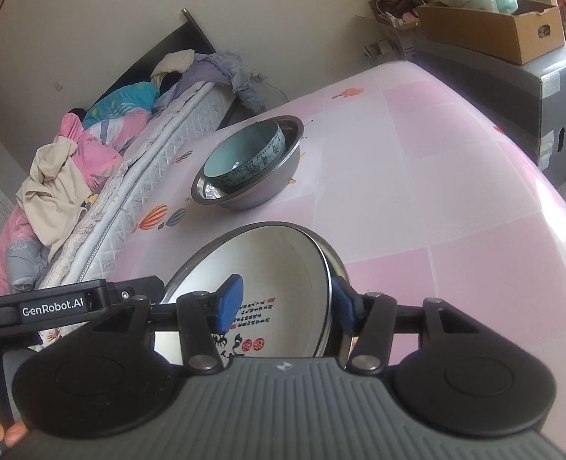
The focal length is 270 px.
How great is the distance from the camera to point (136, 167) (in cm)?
82.2

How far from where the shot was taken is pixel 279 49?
1512 millimetres

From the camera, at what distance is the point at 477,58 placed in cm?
47.2

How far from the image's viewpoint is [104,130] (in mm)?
986

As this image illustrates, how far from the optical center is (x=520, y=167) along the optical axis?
6.93 inches

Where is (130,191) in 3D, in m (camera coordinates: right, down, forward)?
(-0.489, -0.119, 0.786)

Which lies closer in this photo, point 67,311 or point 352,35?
point 67,311

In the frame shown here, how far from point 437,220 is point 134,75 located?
7.071 ft

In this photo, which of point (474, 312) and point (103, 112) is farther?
point (103, 112)

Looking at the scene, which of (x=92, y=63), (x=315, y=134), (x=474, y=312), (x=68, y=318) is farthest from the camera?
(x=92, y=63)

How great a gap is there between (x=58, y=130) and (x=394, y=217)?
3.117 m

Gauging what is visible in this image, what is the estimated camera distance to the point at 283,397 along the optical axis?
0.156ft

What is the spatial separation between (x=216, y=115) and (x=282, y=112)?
1.013 meters

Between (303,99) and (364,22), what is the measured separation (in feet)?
4.465

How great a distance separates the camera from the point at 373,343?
0.216 ft

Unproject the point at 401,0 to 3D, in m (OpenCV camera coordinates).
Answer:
(0.629, -1.194, 0.981)

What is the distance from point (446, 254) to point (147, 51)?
84.74 inches

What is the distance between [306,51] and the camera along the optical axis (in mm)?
1504

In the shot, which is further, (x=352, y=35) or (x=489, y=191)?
(x=352, y=35)

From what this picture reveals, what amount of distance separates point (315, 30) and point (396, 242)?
1.721 m

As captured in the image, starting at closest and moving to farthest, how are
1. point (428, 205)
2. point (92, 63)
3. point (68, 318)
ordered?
point (68, 318)
point (428, 205)
point (92, 63)

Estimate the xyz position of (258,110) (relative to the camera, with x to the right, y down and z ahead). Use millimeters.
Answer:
(-161, -786, 1713)

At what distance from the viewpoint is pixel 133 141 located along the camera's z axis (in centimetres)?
112.2
